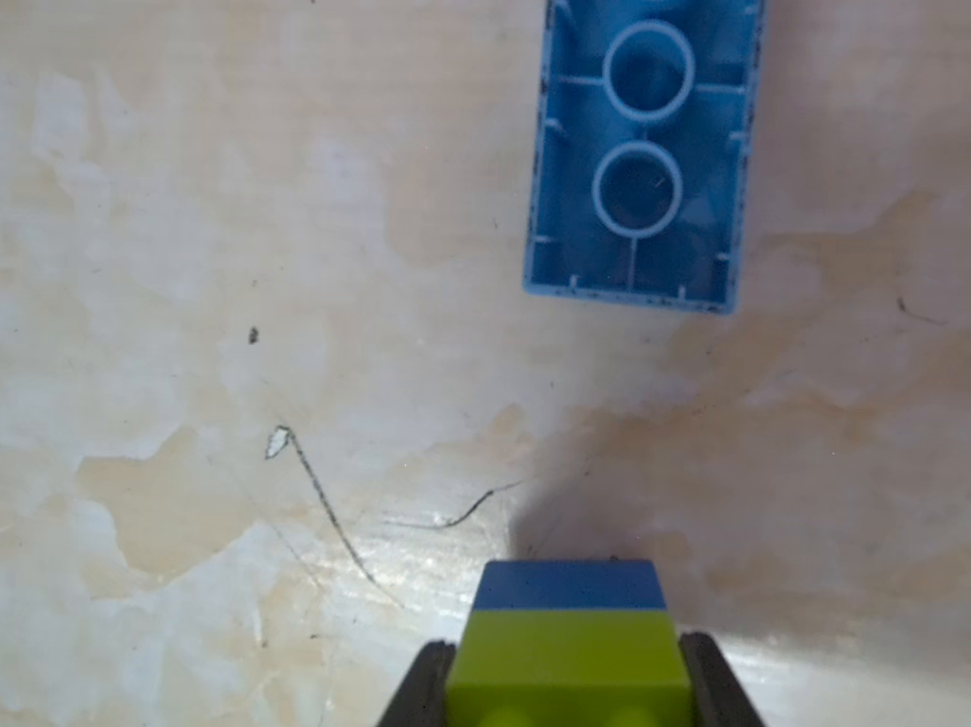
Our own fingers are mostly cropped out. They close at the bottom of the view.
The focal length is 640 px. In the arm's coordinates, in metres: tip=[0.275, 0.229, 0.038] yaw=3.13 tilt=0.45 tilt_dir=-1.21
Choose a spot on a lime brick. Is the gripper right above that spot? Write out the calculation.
Lime brick: at (569, 712)
Where the gripper would land: (574, 677)
Offset right in the picture ~ 0.002 m
Offset up in the picture ~ 0.005 m (measured parallel to the ground, though from here the point appears below the landing spot)
Picture right, in the arm's axes = (cos(yaw), sin(yaw)) = (cos(3.13), sin(3.13)) = (-1.000, 0.012)
Picture up, in the arm's axes = (-sin(yaw), cos(yaw)) = (-0.012, -1.000)
Move = offset right * picture right + offset up * picture up = 0.002 * (-1.000, 0.012) + 0.005 * (-0.012, -1.000) = (-0.002, -0.005) m
New position = tip + move = (0.275, 0.229) + (-0.002, -0.005) = (0.273, 0.224) m
Distance to move = sqrt((-0.002)**2 + (-0.005)**2) = 0.005 m
Lined up (within 0.02 m)? 0.005 < 0.02, so yes
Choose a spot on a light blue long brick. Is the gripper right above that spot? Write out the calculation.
Light blue long brick: at (653, 63)
Where the gripper would land: (574, 677)
Offset right in the picture ~ 0.010 m
Offset up in the picture ~ 0.086 m
Picture right, in the arm's axes = (cos(yaw), sin(yaw)) = (cos(3.13), sin(3.13)) = (-1.000, 0.012)
Picture up, in the arm's axes = (-sin(yaw), cos(yaw)) = (-0.012, -1.000)
Move = offset right * picture right + offset up * picture up = 0.010 * (-1.000, 0.012) + 0.086 * (-0.012, -1.000) = (-0.011, -0.086) m
New position = tip + move = (0.275, 0.229) + (-0.011, -0.086) = (0.264, 0.143) m
Distance to move = sqrt((-0.011)**2 + (-0.086)**2) = 0.087 m
Lined up (within 0.02 m)? 0.087 >= 0.02, so no
